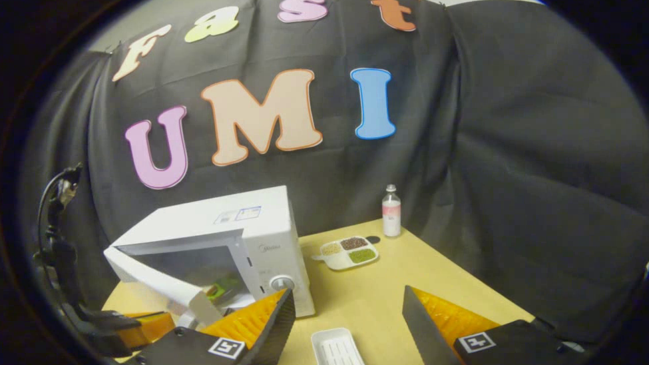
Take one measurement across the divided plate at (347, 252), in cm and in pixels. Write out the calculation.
Real span ≈ 17.0 cm
Edge pixels: (317, 260), (373, 246)
Apparent span = √((373 − 317)² + (260 − 246)²) = 58 px
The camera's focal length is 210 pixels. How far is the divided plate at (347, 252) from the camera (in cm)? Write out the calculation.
Depth = focal length × real span / apparent span = 210 × 17.0 / 58 = 61.6 cm
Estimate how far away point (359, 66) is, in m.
0.573
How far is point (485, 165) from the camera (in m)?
0.685
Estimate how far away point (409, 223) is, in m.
0.875
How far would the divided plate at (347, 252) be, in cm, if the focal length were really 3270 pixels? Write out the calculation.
Depth = focal length × real span / apparent span = 3270 × 17.0 / 58 = 958.4 cm
